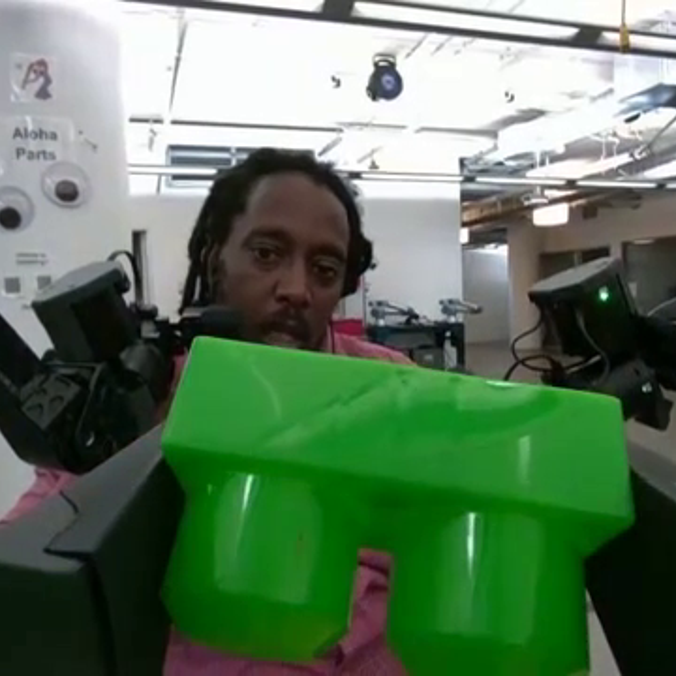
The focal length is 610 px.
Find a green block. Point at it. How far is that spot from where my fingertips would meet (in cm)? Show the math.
Where the fingertips would meet: pixel (374, 444), depth ≈ 10.9 cm
Green block: pixel (338, 453), depth ≈ 7.9 cm
Ahead = object depth − fingertip depth = 7.9 − 10.9 = -3.0 cm
Right of the fingertips ≈ -0.7 cm
Down from the fingertips ≈ -0.4 cm
Total distance = √(ahead² + right² + down²) = √((-3.0)² + (-0.7)² + (-0.4)²) = 3.1 cm
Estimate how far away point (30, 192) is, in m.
2.256
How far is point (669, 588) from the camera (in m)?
0.075
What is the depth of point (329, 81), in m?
4.200
